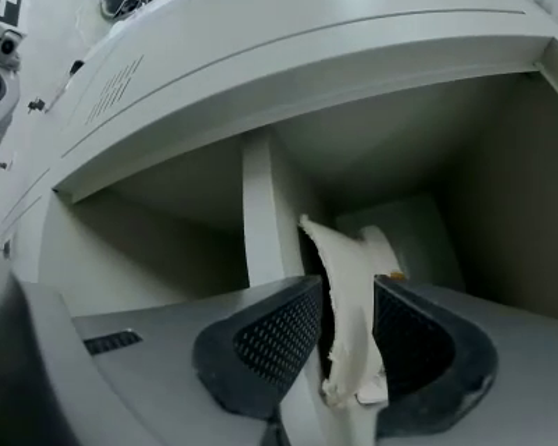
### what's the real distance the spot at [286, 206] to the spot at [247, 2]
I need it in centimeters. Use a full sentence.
Measured in 3D, the distance from the spot at [286, 206] to the spot at [247, 2] is 17.6 cm.

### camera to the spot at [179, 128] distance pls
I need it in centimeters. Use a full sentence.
The distance from the camera to the spot at [179, 128] comes out to 11.5 cm.

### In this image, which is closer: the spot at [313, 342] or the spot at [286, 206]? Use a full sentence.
Of the spot at [313, 342] and the spot at [286, 206], nearest the camera position is the spot at [313, 342].

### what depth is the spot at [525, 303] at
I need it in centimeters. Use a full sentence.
Seen from the camera, the spot at [525, 303] lies at a depth of 12.5 cm.

